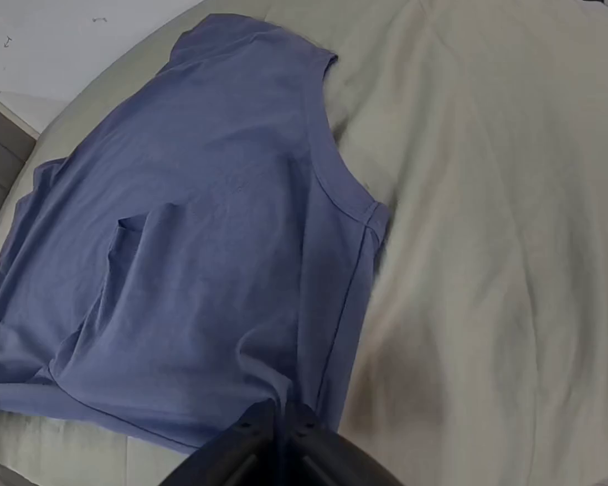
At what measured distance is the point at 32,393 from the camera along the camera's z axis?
0.593 ft

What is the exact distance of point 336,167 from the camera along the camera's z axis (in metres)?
0.192

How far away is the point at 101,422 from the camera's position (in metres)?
0.159

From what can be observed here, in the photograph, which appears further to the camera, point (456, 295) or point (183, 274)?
point (183, 274)

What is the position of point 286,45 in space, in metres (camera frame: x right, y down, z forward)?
(-0.016, -0.222, 0.311)

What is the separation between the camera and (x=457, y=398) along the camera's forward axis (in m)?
0.113

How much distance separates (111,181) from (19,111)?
125.3cm

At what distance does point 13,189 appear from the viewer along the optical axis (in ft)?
2.494

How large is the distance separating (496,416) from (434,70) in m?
0.236

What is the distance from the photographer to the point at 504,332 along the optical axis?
0.119 m

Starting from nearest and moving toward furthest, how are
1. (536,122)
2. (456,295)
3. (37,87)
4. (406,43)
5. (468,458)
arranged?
(468,458)
(456,295)
(536,122)
(406,43)
(37,87)

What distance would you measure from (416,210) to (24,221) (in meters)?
0.591

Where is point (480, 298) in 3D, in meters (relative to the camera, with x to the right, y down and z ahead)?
(0.082, 0.024, 0.130)

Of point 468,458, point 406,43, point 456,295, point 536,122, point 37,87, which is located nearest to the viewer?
point 468,458

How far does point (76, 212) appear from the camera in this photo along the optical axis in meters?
0.328

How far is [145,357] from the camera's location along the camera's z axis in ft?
0.557

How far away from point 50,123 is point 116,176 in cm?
117.2

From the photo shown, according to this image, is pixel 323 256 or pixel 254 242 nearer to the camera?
pixel 323 256

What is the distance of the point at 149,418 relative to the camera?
0.148m

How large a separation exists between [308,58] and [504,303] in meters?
0.271

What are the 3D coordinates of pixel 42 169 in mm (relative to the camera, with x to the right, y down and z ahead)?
(-466, -148, 432)

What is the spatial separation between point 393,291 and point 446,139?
0.104m

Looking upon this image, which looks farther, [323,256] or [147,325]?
[147,325]
